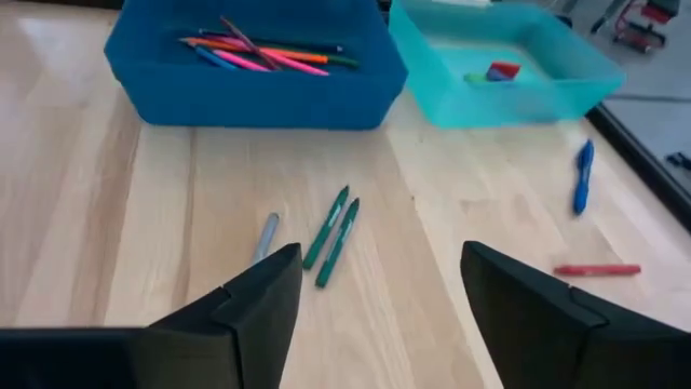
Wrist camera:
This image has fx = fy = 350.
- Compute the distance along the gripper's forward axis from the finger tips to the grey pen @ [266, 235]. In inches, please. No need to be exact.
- 6 inches
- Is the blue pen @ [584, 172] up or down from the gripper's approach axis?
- down
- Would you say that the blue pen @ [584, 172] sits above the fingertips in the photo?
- yes
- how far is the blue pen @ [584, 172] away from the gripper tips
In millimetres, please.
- 377 millimetres
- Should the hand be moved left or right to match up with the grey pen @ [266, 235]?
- left
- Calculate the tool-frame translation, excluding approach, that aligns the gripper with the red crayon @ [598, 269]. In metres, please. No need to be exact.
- 0.21 metres right and 0.11 metres down
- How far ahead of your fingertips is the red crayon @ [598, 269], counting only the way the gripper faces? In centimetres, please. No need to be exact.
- 17 centimetres
